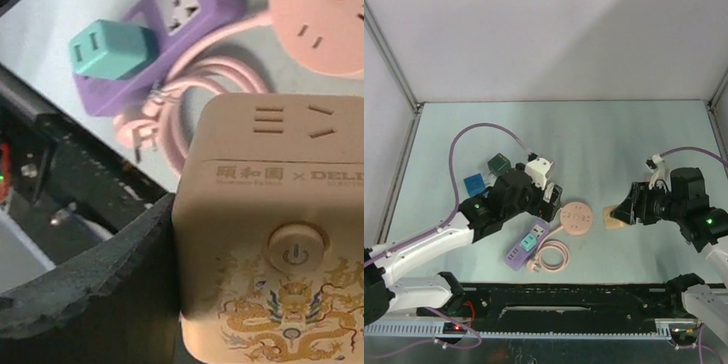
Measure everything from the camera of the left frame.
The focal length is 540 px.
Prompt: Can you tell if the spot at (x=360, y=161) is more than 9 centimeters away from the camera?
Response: yep

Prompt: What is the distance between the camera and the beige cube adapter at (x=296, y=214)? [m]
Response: Close to 0.114 meters.

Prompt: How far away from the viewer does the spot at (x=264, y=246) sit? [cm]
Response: Its depth is about 11.9 centimeters.

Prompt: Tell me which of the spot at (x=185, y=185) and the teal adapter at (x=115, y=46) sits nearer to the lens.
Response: Should be the spot at (x=185, y=185).

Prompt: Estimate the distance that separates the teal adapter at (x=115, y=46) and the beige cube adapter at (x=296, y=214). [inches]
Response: roughly 10.7 inches

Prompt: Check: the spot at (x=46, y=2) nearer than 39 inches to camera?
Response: yep

